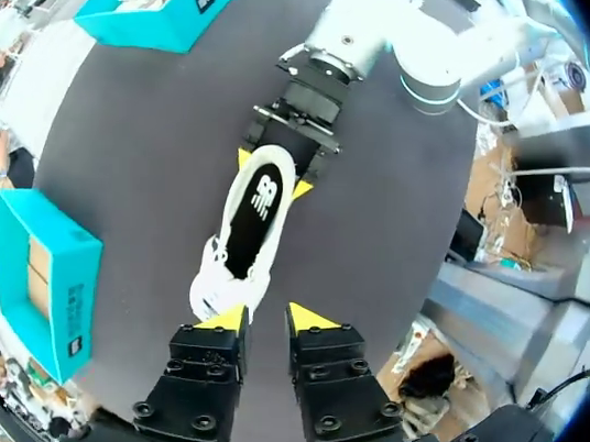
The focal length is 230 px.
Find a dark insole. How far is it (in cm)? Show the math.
Pixel: (257, 210)
Endpoints: (236, 212), (268, 227)
Size in pixels = √((268 − 236)² + (227 − 212)²) = 35 px
Real size ≈ 4.9 cm
Distance from the camera = focal length × real size ÷ size in pixels = 230 × 4.9 ÷ 35 = 32.2 cm
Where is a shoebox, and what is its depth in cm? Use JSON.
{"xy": [172, 28], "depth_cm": 27.5}
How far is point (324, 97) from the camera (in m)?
0.23
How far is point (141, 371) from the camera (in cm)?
39.6
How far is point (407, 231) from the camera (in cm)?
37.2
